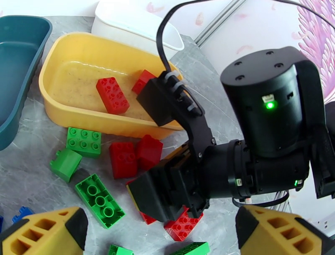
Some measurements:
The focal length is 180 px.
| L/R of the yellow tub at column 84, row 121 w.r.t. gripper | left |
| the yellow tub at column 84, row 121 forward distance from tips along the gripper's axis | 13.1 cm |
